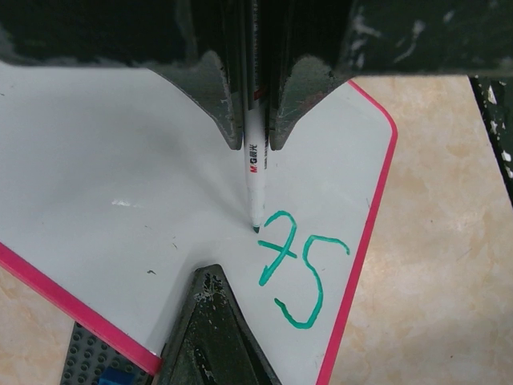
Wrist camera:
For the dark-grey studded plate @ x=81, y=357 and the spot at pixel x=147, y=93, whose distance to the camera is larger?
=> the dark-grey studded plate @ x=81, y=357
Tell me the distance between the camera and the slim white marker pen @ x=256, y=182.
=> 15 cm
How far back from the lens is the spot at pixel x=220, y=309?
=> 15 cm
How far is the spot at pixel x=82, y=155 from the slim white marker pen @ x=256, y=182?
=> 8 cm
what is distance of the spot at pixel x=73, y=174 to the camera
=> 15 cm
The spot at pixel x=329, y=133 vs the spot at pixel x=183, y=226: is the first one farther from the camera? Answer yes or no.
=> yes
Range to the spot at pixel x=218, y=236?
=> 18 cm
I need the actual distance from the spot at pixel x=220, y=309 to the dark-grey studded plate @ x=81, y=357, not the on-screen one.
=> 32 cm
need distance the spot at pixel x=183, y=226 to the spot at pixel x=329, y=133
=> 14 cm
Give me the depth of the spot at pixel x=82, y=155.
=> 16 cm
